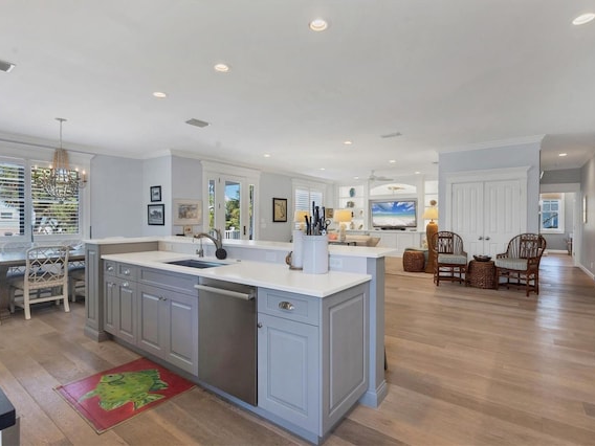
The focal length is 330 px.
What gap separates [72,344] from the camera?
3.39 m

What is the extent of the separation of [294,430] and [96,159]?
6367mm

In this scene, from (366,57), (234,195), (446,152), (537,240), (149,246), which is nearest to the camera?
(366,57)

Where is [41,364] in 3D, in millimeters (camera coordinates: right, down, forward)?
(-2240, 1244, 2943)

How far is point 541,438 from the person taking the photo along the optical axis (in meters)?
1.90

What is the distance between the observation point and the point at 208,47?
2.62 metres

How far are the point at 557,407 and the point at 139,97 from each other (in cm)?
469

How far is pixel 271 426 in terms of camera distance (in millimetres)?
2059

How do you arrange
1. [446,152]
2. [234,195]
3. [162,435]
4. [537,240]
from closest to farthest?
[162,435] → [537,240] → [446,152] → [234,195]

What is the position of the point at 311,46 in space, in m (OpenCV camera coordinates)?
(0.11, -1.39, 2.58)

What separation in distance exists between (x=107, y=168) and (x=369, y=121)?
17.0ft

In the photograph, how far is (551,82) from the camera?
3181 millimetres

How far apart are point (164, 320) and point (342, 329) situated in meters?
1.56

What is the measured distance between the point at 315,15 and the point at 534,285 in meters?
5.46

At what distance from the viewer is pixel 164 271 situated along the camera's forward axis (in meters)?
2.77

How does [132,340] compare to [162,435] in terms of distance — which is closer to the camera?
[162,435]

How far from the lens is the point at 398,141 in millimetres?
5705

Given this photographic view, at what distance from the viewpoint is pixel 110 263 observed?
11.1ft

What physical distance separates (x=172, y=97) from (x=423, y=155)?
5.22 meters

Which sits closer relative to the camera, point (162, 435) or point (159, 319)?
point (162, 435)

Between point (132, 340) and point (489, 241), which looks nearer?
point (132, 340)

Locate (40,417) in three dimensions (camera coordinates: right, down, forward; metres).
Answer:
(-1.68, 1.27, 2.19)

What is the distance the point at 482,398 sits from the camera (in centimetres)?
233
